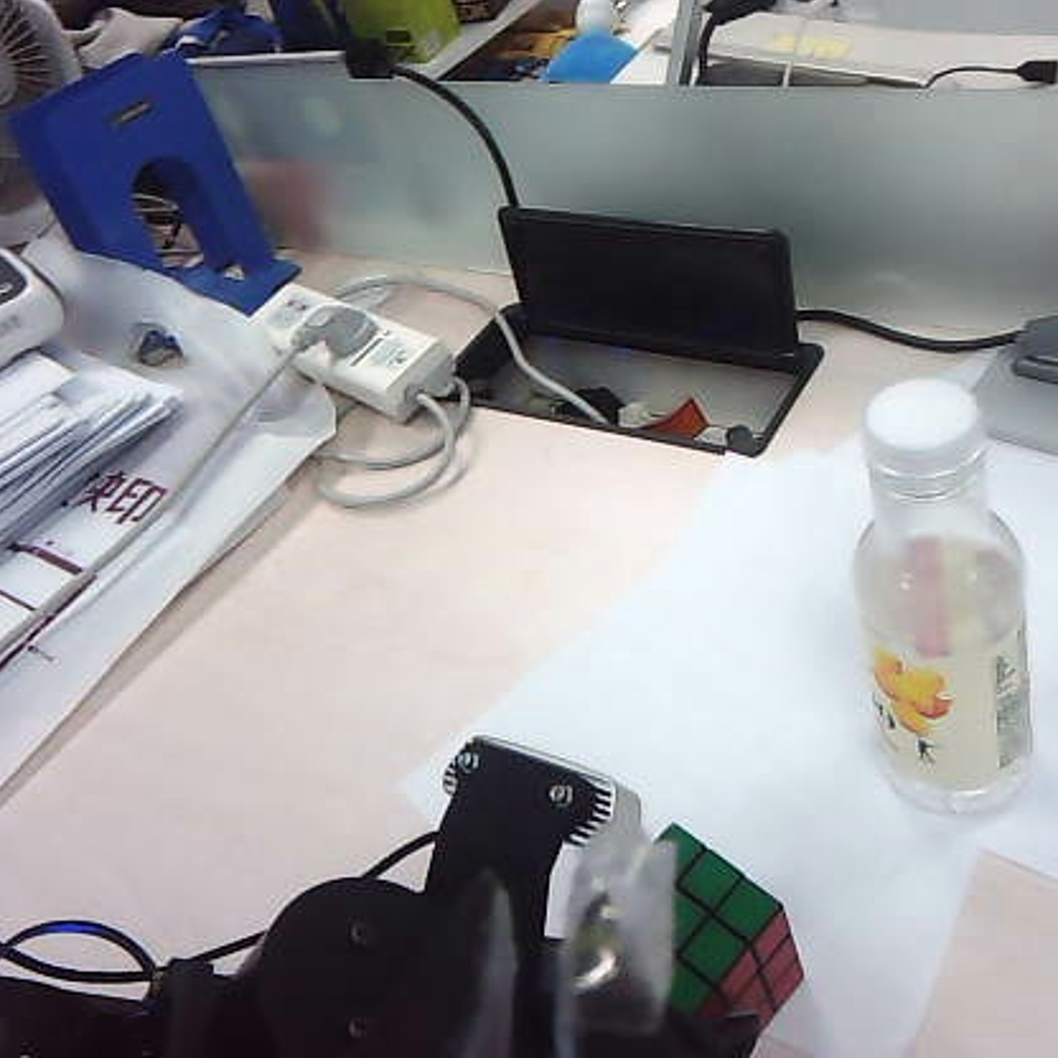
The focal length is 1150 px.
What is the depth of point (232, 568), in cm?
72.8
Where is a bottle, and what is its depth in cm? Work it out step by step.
Location: (939, 560)
Endpoints: (859, 601), (1021, 591)
Size in the image = sqrt((1021 - 859)^2 + (601 - 591)^2) = 162 px
Physical size ≈ 5.9 cm
Distance = focal length * physical size / size in the image = 1150 * 5.9 / 162 = 41.9 cm
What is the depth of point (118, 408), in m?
0.771
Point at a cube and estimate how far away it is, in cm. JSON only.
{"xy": [736, 944], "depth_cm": 41.6}
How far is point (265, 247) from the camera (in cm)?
102.0
